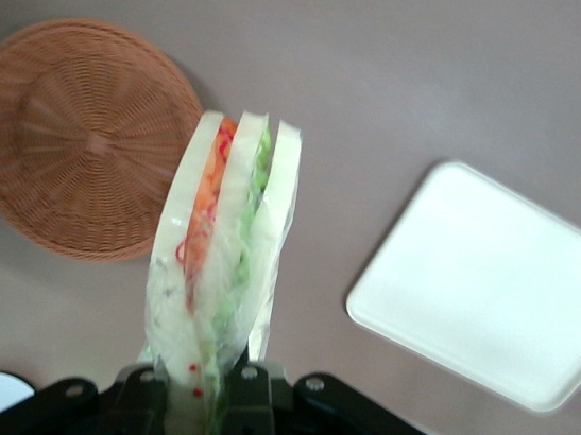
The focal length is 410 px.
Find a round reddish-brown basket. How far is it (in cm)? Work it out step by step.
Pixel: (83, 117)
Opposite edges: (33, 240), (114, 26)
Span in the image = sqrt((114 - 33)^2 + (240 - 26)^2) = 229 px
Physical span ≈ 27.5 cm
Depth = focal length * physical span / span in the image = 410 * 27.5 / 229 = 49.2 cm
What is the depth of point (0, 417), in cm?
9.5
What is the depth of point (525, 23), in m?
0.49
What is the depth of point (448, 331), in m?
0.60
